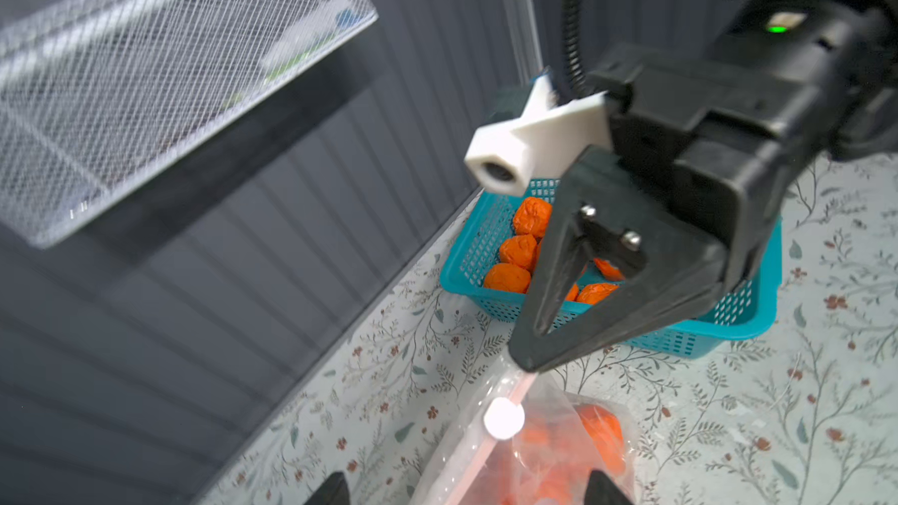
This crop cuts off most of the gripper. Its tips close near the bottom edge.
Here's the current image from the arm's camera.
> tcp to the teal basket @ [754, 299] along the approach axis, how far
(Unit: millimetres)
209 mm.
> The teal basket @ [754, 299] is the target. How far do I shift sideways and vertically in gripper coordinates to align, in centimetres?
The gripper should go 26.1 cm to the right and 5.3 cm down.
